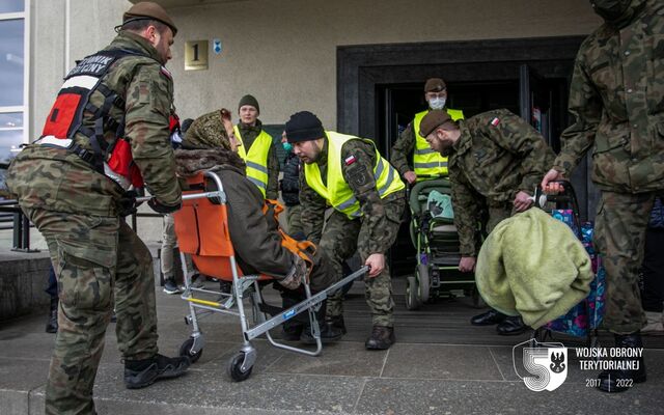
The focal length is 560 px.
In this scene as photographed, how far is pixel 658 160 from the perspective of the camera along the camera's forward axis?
2820 millimetres

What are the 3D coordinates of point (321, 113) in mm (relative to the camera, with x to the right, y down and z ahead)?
(-137, -1182, 7020)

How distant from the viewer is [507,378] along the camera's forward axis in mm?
3088

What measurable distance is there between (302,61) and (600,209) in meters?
4.78

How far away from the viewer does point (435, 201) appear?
5305mm

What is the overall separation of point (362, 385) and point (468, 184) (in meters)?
2.10

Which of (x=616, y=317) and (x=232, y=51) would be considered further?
(x=232, y=51)

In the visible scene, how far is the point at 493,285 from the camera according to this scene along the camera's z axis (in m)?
2.82

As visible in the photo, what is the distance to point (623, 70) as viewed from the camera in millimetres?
2904

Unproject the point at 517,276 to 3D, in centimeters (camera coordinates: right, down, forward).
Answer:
(89, 33, 269)

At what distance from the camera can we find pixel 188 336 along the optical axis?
4.27 metres

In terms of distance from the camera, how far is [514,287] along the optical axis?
2707mm

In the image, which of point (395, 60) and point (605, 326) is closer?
point (605, 326)

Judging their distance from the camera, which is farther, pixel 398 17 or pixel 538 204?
pixel 398 17

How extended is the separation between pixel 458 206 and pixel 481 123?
2.48 ft

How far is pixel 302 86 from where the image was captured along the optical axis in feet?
23.2

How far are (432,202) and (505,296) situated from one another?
254 centimetres

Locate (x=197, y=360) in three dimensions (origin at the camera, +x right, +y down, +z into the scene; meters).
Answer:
(-0.86, 0.98, 3.58)

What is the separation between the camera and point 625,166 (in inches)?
114

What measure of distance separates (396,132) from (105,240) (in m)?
5.17

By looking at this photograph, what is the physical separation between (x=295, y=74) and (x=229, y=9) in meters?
1.23

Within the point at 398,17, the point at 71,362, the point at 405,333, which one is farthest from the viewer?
the point at 398,17

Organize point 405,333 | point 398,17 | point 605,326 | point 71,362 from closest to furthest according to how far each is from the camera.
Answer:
1. point 71,362
2. point 605,326
3. point 405,333
4. point 398,17
